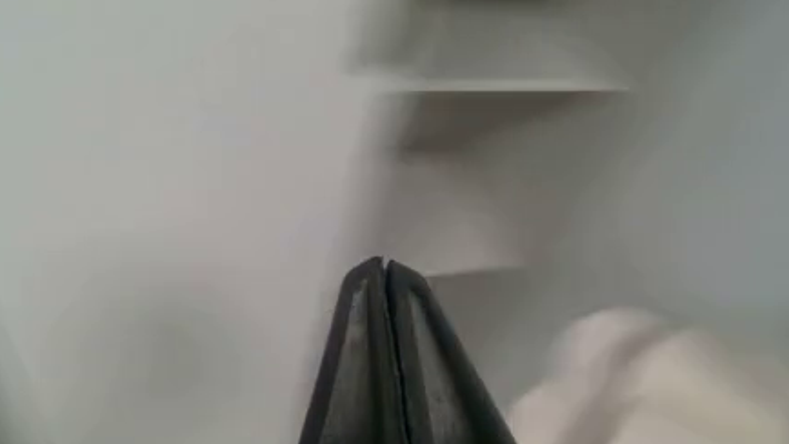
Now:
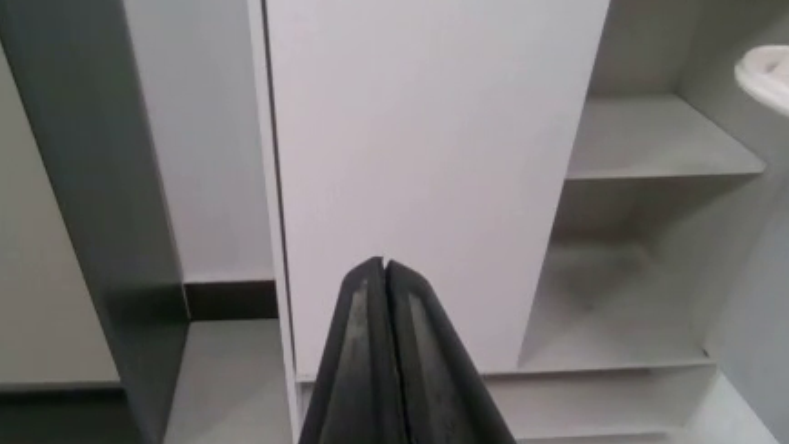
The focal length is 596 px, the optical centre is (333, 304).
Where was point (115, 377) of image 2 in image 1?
out of view
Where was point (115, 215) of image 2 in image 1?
out of view
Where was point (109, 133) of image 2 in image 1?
out of view
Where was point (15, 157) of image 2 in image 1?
out of view
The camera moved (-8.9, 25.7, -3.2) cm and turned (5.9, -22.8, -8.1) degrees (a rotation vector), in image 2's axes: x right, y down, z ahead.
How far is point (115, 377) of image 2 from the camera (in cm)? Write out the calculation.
Match in image 1: out of view, so can't triangulate
Estimated depth: about 55.8 cm
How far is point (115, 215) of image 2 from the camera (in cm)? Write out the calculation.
Match in image 1: out of view, so can't triangulate
Estimated depth: about 53.4 cm
